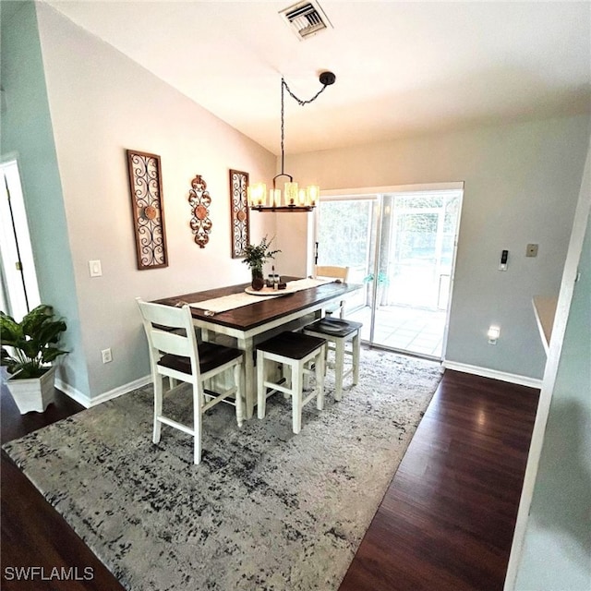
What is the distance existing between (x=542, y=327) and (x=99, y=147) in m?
3.24

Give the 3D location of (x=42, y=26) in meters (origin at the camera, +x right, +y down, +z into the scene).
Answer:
(-1.67, -1.78, 2.10)

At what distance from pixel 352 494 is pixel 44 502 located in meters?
1.74

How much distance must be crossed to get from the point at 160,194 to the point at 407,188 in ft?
8.19

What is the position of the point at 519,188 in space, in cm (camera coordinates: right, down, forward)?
(202, -96, 288)

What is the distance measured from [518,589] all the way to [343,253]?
152 inches

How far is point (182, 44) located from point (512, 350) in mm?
3887

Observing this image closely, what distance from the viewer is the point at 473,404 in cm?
279

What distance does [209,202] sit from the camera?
3.40m

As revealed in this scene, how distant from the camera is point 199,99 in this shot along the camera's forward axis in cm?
306

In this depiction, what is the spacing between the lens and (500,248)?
119 inches

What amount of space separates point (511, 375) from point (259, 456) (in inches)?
104

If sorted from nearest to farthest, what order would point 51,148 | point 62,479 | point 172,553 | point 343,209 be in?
point 172,553 < point 62,479 < point 51,148 < point 343,209

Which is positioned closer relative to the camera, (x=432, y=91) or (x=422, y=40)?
(x=422, y=40)

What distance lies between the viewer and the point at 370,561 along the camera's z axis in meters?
1.49

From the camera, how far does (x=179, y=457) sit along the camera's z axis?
2.12 metres

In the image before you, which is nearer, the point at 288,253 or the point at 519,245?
the point at 519,245

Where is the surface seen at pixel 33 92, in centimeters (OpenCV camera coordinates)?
(-187, -145, 227)

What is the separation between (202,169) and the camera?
3289 millimetres

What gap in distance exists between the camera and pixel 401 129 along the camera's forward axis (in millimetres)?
3180

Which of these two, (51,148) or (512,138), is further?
(512,138)

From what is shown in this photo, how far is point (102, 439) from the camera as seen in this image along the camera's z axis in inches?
90.5

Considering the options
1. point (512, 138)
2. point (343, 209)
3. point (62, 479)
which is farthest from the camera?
point (343, 209)
